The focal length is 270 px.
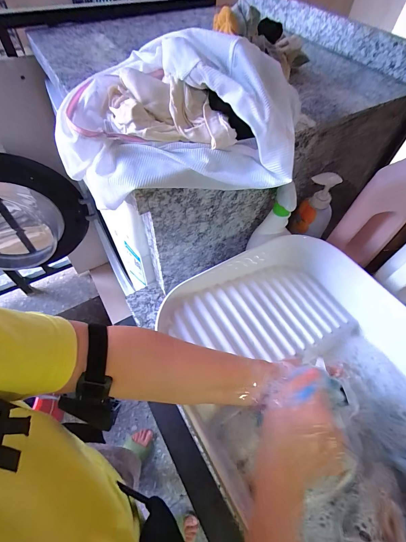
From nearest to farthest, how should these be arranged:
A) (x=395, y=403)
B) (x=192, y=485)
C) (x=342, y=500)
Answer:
(x=342, y=500) → (x=395, y=403) → (x=192, y=485)

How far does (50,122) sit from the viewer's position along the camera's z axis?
0.78 meters

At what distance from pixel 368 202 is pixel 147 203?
1.268ft

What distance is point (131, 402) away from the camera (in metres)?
1.30

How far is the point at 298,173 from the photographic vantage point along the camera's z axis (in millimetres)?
528

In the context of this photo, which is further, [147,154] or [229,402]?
[147,154]

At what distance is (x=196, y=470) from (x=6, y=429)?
435 millimetres

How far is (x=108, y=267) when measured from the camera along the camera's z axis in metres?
1.40

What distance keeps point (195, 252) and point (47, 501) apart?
40.6cm

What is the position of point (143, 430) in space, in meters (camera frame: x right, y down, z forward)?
(-0.272, 0.731, 1.233)

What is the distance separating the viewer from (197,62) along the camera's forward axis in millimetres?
339

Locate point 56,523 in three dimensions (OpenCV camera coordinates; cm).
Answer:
(-13.1, 22.5, 23.9)

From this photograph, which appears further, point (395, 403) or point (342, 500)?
point (395, 403)

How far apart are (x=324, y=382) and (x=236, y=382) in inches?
4.04

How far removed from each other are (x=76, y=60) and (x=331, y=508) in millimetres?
935

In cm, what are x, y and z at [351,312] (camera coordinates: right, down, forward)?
(28.0, 7.8, 50.6)

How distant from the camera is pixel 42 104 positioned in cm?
76.2

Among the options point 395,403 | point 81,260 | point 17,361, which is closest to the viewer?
point 17,361

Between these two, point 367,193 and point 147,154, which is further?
point 367,193

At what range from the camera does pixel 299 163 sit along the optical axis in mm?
504

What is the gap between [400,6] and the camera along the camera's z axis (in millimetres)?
1853

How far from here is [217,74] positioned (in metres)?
0.34

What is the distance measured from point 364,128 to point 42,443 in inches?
28.30
